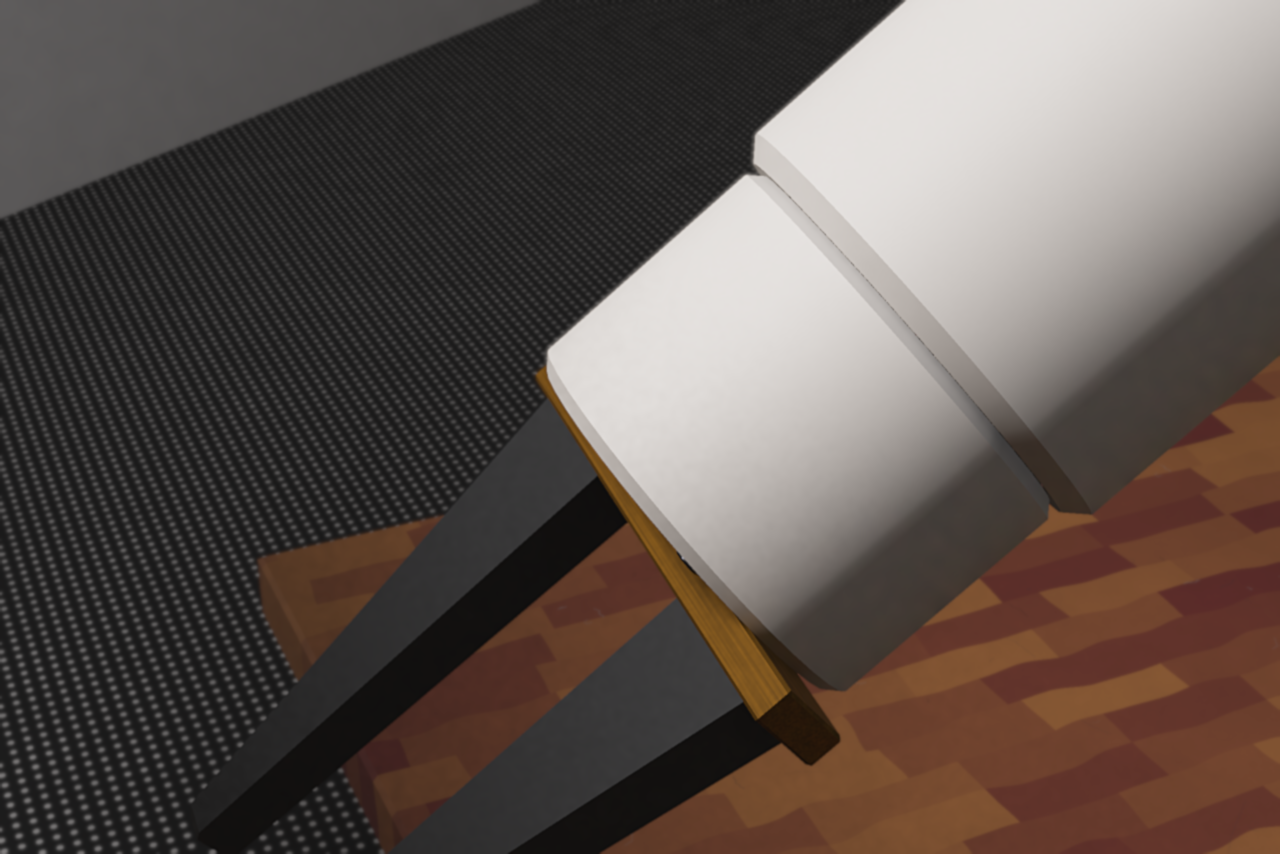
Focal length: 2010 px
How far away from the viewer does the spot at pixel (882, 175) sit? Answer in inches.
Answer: 10.2
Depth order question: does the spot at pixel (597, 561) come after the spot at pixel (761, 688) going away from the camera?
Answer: Yep
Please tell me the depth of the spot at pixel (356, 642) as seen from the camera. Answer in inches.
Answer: 12.4
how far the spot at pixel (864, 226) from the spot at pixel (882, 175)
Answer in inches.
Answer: 0.3
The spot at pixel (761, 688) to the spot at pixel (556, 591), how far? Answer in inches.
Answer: 21.1
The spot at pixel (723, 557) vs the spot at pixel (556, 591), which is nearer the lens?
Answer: spot at pixel (723, 557)
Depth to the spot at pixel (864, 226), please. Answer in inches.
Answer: 10.1
